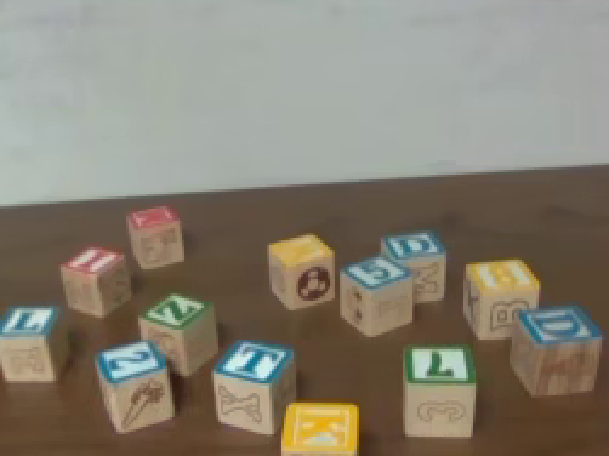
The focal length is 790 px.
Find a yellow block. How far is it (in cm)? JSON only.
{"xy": [319, 423], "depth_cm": 32.4}
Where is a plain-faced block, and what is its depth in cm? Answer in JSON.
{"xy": [556, 343], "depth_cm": 35.3}
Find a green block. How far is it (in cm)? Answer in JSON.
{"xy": [433, 362], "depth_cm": 35.0}
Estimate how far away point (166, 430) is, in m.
0.380
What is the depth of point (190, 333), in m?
0.406
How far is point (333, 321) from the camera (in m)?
0.442
